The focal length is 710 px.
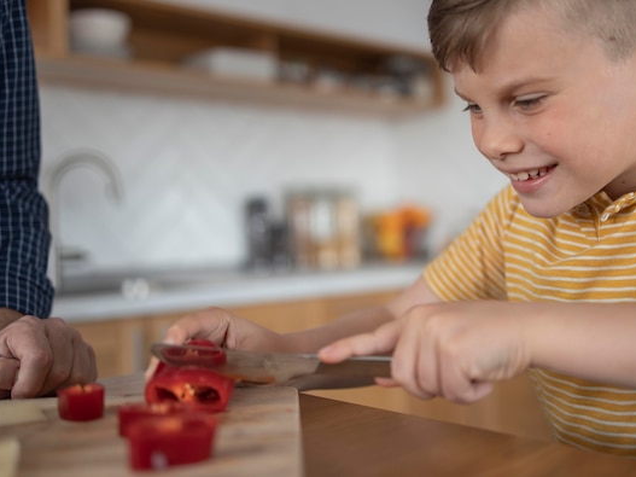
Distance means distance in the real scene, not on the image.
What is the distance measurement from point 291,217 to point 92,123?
845 mm

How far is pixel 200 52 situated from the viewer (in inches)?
106

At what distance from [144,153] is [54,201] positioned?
43 cm

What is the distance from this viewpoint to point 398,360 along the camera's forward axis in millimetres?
575

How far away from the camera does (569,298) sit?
832 millimetres

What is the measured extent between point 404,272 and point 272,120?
851mm

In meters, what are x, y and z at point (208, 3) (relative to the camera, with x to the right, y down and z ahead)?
(-0.35, -0.76, 2.30)

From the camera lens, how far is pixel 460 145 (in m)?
3.03

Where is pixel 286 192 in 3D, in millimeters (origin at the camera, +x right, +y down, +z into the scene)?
(-131, -192, 2965)

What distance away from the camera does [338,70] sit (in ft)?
9.95

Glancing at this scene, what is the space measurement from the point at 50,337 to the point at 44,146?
5.62 feet

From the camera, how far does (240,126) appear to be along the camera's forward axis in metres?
2.82

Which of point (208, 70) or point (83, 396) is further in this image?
point (208, 70)

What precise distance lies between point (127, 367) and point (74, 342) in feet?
3.87

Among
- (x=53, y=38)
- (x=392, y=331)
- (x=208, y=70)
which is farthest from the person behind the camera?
(x=208, y=70)

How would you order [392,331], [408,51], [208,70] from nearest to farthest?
1. [392,331]
2. [208,70]
3. [408,51]

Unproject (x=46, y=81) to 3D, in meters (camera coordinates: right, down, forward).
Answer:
(-0.88, -0.51, 2.32)

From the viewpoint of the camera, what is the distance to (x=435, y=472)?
53 centimetres

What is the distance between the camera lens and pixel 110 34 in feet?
7.14

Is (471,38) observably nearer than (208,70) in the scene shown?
Yes

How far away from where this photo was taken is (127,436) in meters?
0.56

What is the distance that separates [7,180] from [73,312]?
0.91m
